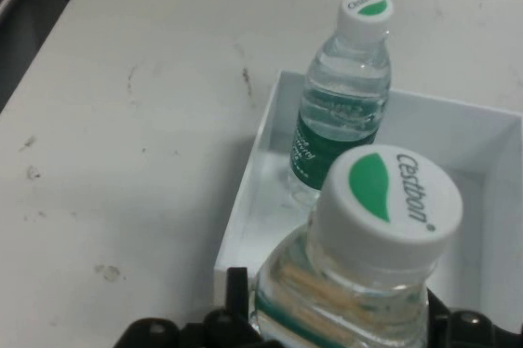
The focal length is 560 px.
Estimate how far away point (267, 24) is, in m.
0.604
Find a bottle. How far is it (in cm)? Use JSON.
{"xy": [348, 77], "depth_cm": 35.6}
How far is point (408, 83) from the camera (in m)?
0.555
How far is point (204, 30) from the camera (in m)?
0.599
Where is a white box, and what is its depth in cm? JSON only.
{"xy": [474, 140], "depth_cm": 45.9}
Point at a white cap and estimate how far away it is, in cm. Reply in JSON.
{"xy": [367, 10], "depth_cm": 32.6}
